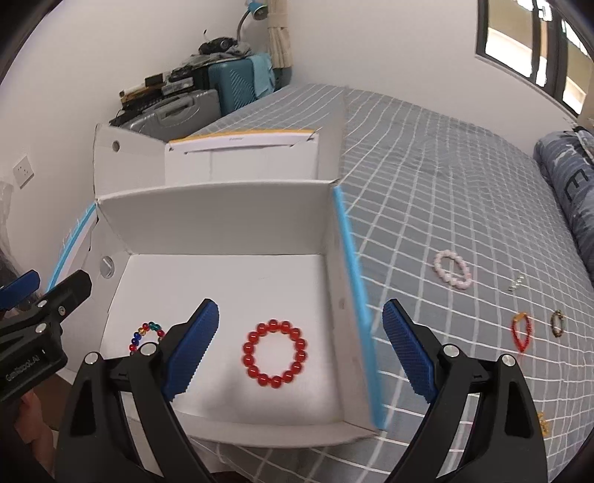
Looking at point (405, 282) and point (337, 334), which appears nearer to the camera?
point (337, 334)

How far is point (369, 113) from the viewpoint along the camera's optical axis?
0.811 meters

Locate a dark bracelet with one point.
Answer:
[557,323]

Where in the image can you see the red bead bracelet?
(275,354)

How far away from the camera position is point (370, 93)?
93.0cm

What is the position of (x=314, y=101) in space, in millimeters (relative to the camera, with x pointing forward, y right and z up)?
(886, 49, 628)

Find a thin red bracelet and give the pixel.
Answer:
[522, 333]

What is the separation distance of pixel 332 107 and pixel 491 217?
0.740 meters

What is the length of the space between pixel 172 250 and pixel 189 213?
88mm

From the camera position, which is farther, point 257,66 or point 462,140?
point 257,66

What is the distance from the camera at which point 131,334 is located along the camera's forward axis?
222mm

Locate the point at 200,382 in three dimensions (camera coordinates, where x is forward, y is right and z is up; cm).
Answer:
(19.7, -11.3, -15.3)

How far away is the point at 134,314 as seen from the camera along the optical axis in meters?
0.242

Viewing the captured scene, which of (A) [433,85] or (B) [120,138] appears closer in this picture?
(B) [120,138]

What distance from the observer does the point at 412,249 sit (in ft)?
1.105

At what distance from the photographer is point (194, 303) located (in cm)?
26.4

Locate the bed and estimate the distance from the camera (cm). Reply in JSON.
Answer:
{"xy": [446, 178], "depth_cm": 52.7}

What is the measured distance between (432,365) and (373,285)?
9.12 inches

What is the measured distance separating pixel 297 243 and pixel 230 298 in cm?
11.3

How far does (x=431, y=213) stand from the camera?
0.410 meters

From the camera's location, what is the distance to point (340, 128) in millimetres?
231

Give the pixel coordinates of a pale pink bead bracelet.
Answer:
(453, 274)
